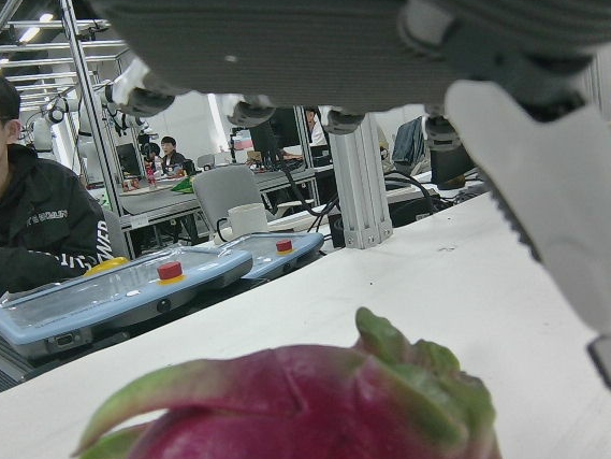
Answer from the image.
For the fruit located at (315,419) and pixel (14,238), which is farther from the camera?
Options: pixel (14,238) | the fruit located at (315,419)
pixel (14,238)

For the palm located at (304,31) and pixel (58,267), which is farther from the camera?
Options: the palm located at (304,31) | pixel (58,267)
pixel (58,267)

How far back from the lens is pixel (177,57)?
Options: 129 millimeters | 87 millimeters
87 millimeters

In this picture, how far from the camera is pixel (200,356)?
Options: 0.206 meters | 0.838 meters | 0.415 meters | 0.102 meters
0.415 meters

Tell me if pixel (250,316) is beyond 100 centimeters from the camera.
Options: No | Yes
No

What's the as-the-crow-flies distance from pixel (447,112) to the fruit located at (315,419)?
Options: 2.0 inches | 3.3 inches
3.3 inches

